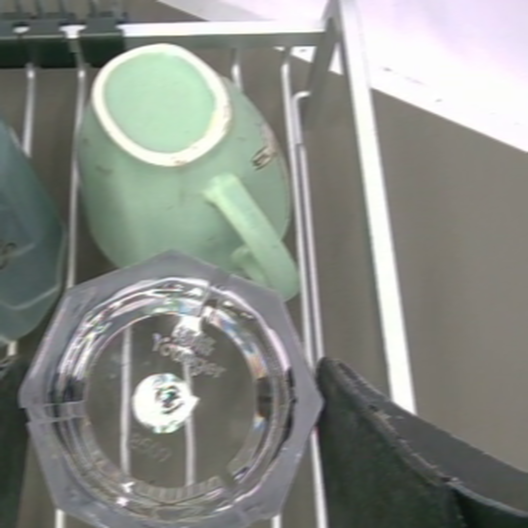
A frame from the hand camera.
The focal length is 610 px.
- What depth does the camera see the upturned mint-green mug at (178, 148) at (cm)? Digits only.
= 19.2
